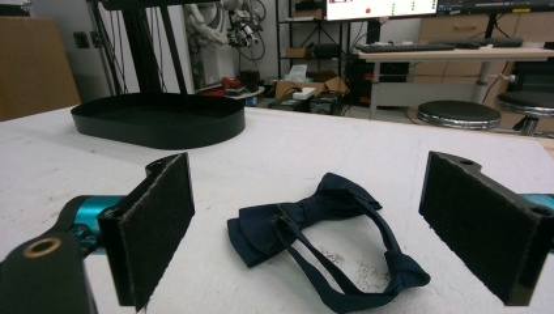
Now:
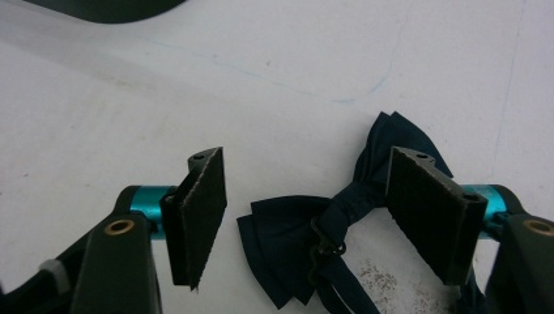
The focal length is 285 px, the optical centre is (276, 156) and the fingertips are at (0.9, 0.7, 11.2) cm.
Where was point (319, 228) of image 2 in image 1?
[282, 208]
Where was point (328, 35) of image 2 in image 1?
[301, 155]
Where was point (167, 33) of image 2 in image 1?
[204, 153]
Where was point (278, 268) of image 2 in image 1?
[253, 240]
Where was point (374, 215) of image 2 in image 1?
[327, 224]
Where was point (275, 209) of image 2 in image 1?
[256, 211]
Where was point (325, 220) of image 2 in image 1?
[288, 206]
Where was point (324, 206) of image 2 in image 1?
[290, 204]
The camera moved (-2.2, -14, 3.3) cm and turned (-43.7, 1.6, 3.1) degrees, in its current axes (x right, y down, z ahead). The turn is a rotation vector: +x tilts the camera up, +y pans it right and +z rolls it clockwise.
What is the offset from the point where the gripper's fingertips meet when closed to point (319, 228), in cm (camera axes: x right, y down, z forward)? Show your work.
Match in image 1: (282, 208)
Lens distortion: small
Corrected for the turn = (282, 208) rotated by (43.7, -1.6, -3.1) degrees = (270, -32)
Disparity in y = -32 - 228 = -260 px
Pixels from centre = -32 - 156 = -188 px
Depth = (focal length · move down - pixels from centre · move ahead) / disparity = (285 · (-14) - (-188) · 3.3) / (-260) = (-3990 - (-620.4)) / (-260) = -3369.6 / (-260) = 13.0 cm
Right of the camera = (x - centre x) · depth / focal length = (319 - 276) · 13.0 / 285 = 2.0 cm
Down from the camera = (y - centre y) · depth / focal length = (228 - 156) · 13.0 / 285 = 3.3 cm
From the fingertips = (right, down, depth) - fingertips = (2.0, 3.3, 13.0) - (0.9, 0.7, 11.2) = (1.1, 2.6, 1.8) cm
Between the fingers? no
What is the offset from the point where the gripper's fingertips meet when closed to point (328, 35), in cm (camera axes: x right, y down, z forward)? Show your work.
Match in image 1: (301, 155)
Lens distortion: small
Corrected for the turn = (301, 155) rotated by (43.7, -1.6, -3.1) degrees = (293, -120)
Disparity in y = -120 - 35 = -155 px
Pixels from centre = -120 - 156 = -276 px
Depth = (focal length · move down - pixels from centre · move ahead) / disparity = (285 · (-14) - (-276) · 3.3) / (-155) = (-3990 - (-910.8)) / (-155) = -3079.2 / (-155) = 19.9 cm
Right of the camera = (x - centre x) · depth / focal length = (328 - 276) · 19.9 / 285 = 3.6 cm
Down from the camera = (y - centre y) · depth / focal length = (35 - 156) · 19.9 / 285 = -8.4 cm
From the fingertips = (right, down, depth) - fingertips = (3.6, -8.4, 19.9) - (0.9, 0.7, 11.2) = (2.7, -9.1, 8.7) cm
Between the fingers? no
